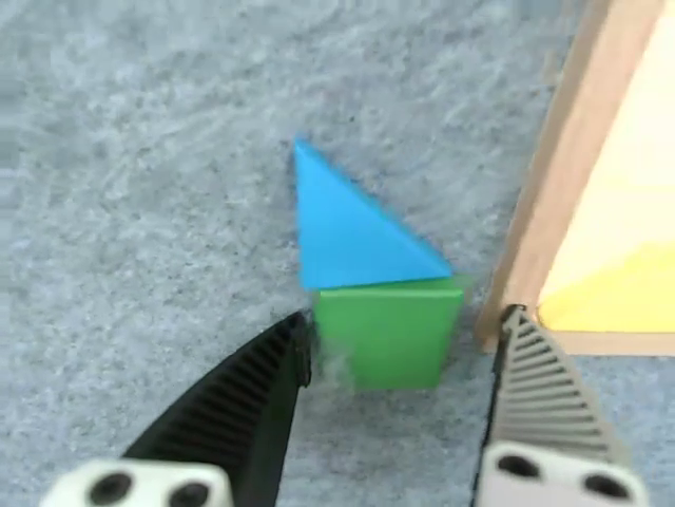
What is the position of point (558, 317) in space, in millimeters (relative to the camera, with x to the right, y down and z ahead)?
(56, 16, 121)

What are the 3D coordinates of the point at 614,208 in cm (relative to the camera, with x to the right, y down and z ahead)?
(5.9, -1.0, 10.2)

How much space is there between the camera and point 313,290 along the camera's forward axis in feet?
0.380

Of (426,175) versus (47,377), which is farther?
(47,377)

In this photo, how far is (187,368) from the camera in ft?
0.421

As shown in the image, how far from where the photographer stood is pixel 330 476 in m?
0.163

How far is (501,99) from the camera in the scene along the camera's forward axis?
0.090 m

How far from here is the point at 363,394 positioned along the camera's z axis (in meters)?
0.139

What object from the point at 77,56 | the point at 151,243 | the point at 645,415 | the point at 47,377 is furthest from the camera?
the point at 645,415

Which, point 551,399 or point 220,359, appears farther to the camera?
point 220,359

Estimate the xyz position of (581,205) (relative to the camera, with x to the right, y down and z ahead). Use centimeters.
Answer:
(5.2, -1.0, 10.1)

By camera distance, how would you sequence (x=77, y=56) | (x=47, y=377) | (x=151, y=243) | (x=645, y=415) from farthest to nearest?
(x=645, y=415) > (x=47, y=377) > (x=151, y=243) > (x=77, y=56)

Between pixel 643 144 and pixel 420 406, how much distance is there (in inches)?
3.56

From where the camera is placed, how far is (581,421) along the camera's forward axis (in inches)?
3.25

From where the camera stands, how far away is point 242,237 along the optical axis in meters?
0.106

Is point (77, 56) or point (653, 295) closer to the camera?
point (77, 56)

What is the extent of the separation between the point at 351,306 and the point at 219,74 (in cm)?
5.5

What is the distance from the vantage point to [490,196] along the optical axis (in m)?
0.103

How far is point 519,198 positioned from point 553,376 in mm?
37

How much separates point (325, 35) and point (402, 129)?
0.074 feet

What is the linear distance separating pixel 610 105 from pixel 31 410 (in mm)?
160

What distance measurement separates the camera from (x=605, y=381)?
14.1cm

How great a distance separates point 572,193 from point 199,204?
0.078 metres
